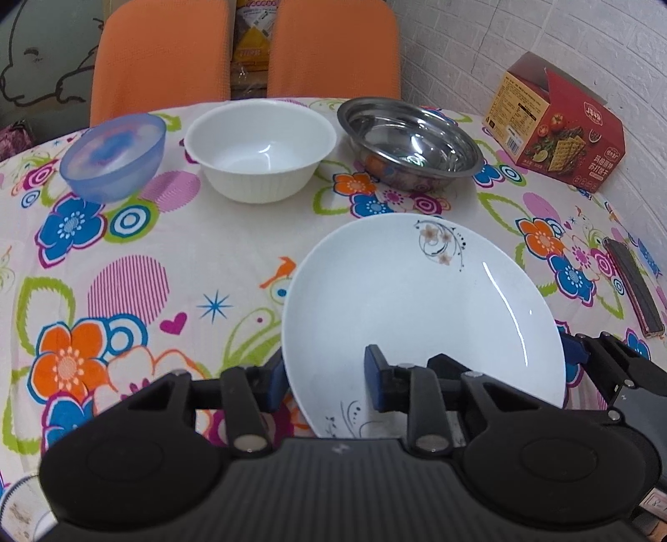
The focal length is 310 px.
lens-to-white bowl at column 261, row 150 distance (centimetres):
25.7
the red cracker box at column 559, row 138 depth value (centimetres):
33.1
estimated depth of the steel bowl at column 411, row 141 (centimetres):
29.5
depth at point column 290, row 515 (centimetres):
4.0
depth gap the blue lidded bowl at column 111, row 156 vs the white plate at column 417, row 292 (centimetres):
3.4
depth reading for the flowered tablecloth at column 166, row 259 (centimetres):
18.5
